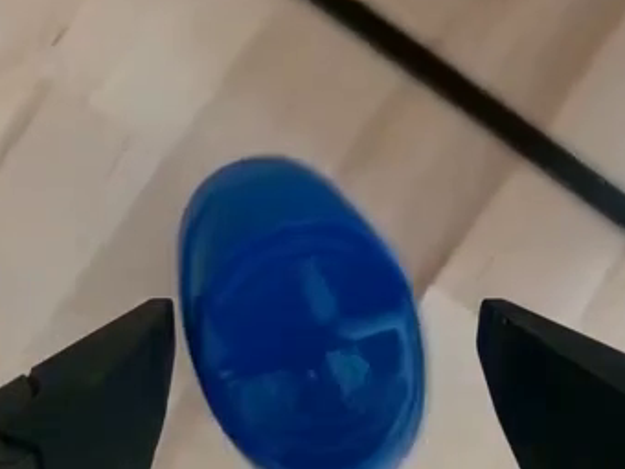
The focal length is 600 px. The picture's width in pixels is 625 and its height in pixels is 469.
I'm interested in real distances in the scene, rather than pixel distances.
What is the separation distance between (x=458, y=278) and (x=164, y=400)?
12.0cm

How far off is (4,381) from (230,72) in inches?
4.67

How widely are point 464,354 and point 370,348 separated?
107mm

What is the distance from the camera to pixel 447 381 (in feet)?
0.630

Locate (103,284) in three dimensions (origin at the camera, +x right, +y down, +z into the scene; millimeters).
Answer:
(-65, 15, 182)

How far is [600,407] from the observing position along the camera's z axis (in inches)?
3.00

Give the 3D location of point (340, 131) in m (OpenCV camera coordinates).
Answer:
(0.009, -0.033, 0.192)

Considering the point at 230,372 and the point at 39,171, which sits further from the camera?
the point at 39,171

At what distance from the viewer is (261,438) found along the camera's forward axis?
9.2 cm

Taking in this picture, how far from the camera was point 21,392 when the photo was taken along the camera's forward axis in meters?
0.067

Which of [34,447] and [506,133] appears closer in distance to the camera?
[34,447]

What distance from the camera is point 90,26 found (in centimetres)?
18.5

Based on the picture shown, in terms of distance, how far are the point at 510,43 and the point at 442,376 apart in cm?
11.1

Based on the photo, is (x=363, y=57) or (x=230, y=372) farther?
(x=363, y=57)

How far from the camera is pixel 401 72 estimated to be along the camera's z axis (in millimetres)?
195

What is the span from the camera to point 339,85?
0.193 meters

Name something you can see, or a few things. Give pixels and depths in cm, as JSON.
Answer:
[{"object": "blue bottle", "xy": [300, 322], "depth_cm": 9.3}]

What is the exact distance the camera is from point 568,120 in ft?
0.658
